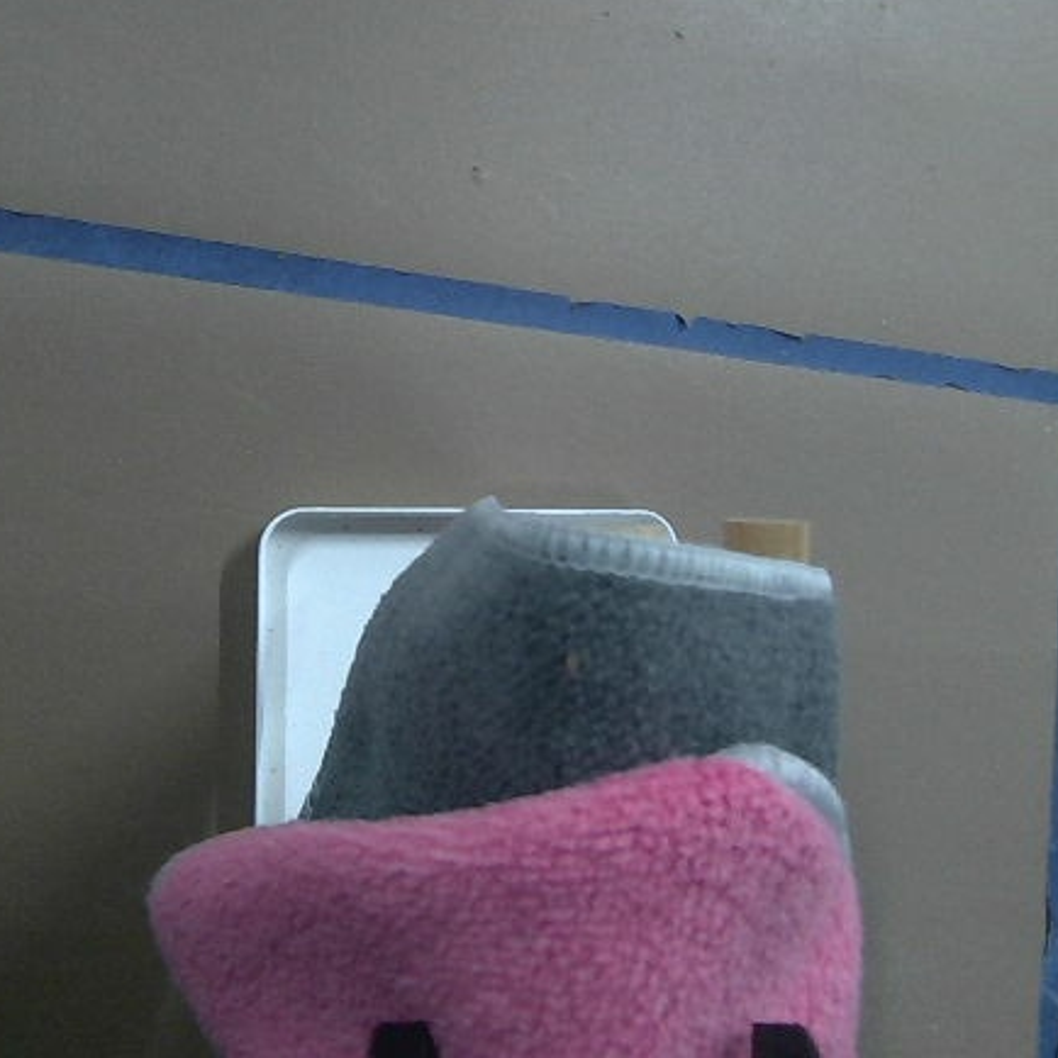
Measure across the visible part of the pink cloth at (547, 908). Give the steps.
True size ≈ 10.7 cm
Opposite edges: (152, 908), (856, 908)
Size in the image = 856 - 152 = 704 px
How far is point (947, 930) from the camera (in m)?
0.33
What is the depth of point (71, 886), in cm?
25.7
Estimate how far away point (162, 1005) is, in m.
0.26
